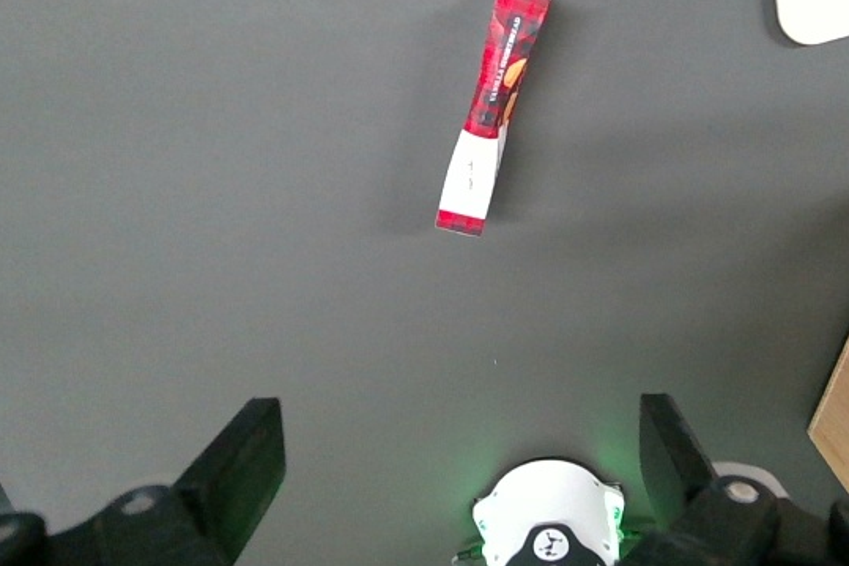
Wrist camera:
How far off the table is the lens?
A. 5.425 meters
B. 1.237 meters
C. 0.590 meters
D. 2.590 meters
C
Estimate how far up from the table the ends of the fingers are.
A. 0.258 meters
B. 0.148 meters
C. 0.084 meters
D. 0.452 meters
D
